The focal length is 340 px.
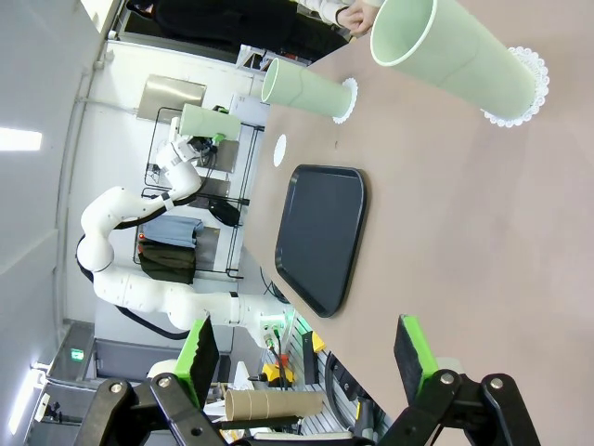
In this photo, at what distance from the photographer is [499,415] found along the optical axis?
7.6 centimetres

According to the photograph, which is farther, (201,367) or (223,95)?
(223,95)

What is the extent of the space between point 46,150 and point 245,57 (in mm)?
2333

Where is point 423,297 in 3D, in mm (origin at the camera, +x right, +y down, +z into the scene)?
(150, 79, 378)

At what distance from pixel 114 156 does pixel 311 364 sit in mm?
3958

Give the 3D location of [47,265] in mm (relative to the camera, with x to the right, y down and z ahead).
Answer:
(-2904, 387, 3113)

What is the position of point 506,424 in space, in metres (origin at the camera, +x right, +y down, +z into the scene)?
(0.060, 0.055, 0.072)

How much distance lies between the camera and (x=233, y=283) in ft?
15.129

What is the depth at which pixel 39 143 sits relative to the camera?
97.55 inches

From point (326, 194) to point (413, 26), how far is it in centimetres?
41.3

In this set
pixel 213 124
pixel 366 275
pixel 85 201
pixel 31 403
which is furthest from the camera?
pixel 85 201

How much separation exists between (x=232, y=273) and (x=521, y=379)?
4472mm

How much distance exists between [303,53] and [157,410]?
2667 millimetres

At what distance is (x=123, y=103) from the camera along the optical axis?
12.004 ft

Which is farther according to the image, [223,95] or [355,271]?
[223,95]

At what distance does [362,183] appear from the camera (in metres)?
0.520

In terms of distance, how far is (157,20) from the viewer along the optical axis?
6.400 feet

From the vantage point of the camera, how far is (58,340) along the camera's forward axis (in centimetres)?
350.0

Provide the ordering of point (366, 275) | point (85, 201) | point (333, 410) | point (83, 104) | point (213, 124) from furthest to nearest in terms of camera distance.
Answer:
point (85, 201) → point (83, 104) → point (213, 124) → point (333, 410) → point (366, 275)

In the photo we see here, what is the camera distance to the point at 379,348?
1.443ft

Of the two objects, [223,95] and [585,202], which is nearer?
[585,202]

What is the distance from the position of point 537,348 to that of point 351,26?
0.721m

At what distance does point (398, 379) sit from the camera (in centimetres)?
39.0
